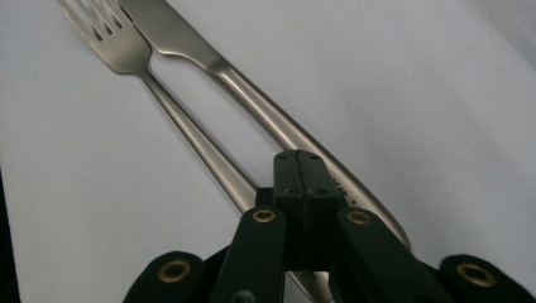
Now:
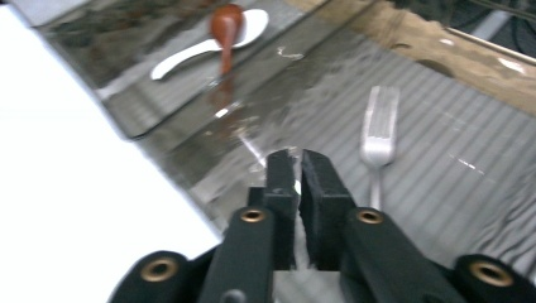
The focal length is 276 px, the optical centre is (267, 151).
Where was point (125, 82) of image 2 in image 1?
out of view
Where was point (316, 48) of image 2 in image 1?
out of view
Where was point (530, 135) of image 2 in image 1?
out of view
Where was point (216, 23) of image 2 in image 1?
out of view
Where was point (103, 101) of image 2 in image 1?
out of view
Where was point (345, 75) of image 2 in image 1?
out of view
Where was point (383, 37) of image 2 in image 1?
out of view
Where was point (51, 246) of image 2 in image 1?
out of view
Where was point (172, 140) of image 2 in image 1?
out of view
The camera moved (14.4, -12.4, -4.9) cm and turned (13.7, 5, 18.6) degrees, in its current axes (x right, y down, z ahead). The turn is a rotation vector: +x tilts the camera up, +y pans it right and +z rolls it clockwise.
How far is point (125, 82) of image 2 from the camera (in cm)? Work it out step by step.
In image 1: out of view, so can't triangulate
Depth ≈ 29.9 cm
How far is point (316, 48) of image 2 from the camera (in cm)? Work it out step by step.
In image 1: out of view, so can't triangulate
Depth ≈ 19.0 cm
